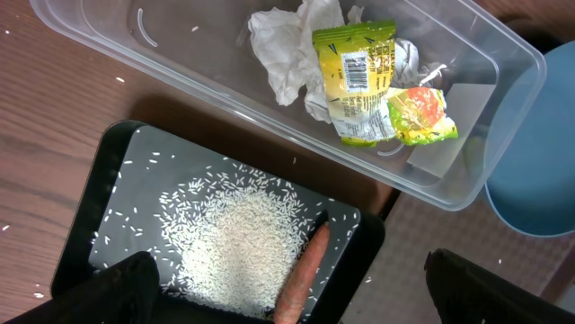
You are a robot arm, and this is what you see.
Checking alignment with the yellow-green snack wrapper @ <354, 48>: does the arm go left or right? Right, no doubt.
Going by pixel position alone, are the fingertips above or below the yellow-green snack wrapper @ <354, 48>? The fingertips appear below the yellow-green snack wrapper @ <354, 48> in the photo.
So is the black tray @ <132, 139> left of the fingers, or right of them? It's left for the black tray @ <132, 139>.
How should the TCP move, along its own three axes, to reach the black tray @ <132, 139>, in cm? Move the gripper 14.3 cm left, 2.6 cm down and 17.7 cm forward.
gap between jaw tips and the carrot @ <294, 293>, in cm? 24.2 cm, roughly.
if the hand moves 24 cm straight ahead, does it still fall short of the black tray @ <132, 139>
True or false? False.
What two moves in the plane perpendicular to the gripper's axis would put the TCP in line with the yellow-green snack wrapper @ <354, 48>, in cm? Go 4.6 cm right and 5.4 cm up.
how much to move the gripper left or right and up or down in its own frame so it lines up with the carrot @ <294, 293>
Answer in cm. The alignment correction needed for the carrot @ <294, 293> in the gripper's frame is 0.5 cm right and 19.2 cm down.
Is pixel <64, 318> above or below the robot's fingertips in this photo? Pixel <64, 318> appears below the robot's fingertips in the photo.
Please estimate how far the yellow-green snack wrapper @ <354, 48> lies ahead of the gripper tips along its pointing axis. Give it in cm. That'd be 14.7 cm.
